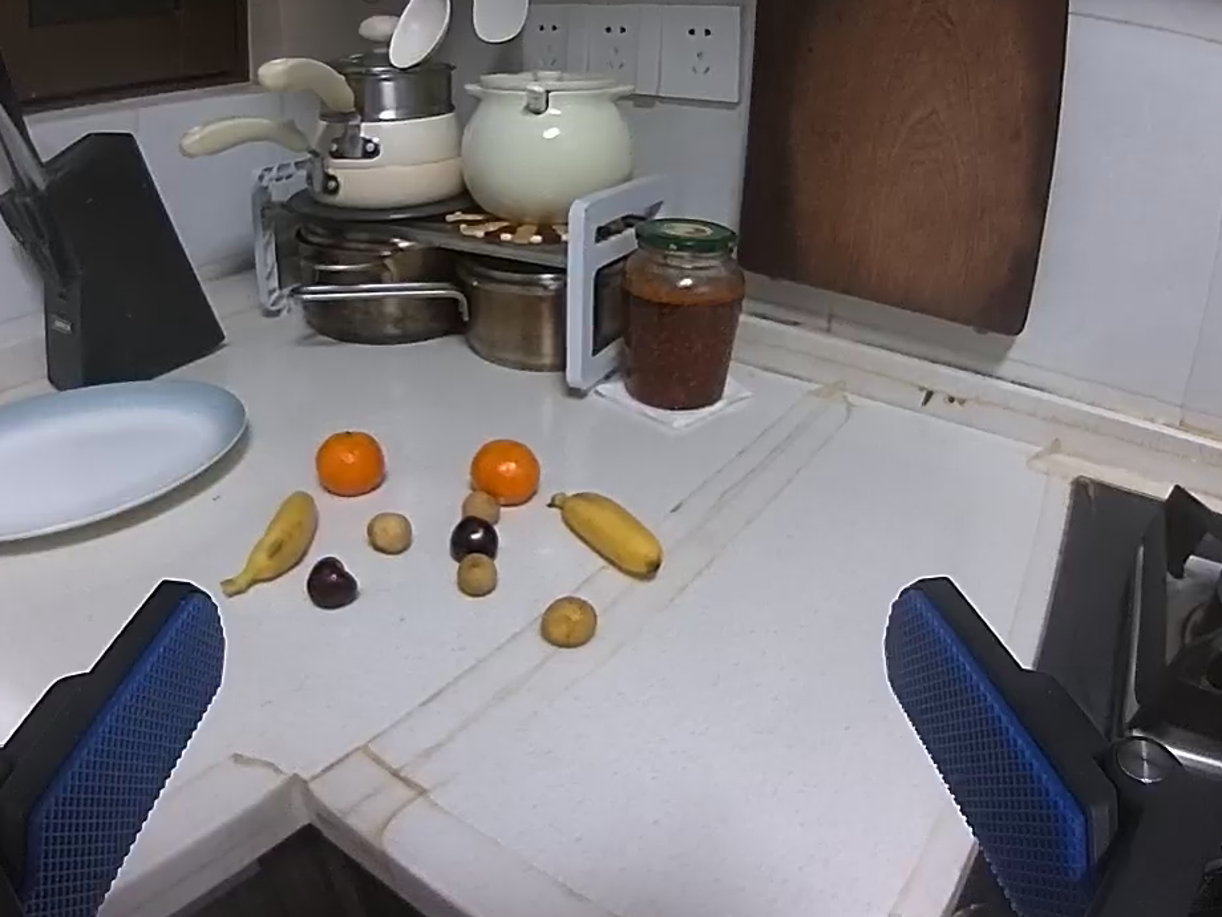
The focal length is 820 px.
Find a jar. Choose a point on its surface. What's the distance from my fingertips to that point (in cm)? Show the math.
Where the fingertips would meet: pixel (560, 572), depth: about 12.9 cm
Jar: pixel (680, 312), depth: about 63.3 cm
Forward = object depth - fingertip depth = 63.3 - 12.9 = 50.4 cm
Right of the fingertips: about 9.8 cm
Down from the fingertips: about -6.3 cm
Distance = sqrt(forward^2 + right^2 + down^2) = sqrt(50.4^2 + 9.8^2 + (-6.3)^2) = 51.7 cm
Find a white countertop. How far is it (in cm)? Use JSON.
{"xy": [727, 762], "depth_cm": 33.2}
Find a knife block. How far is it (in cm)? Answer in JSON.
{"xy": [122, 283], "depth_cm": 65.9}
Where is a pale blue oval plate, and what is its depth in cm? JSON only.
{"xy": [61, 463], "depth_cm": 54.9}
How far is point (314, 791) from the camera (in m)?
0.308
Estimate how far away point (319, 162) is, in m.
0.771
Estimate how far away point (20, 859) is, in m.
0.055
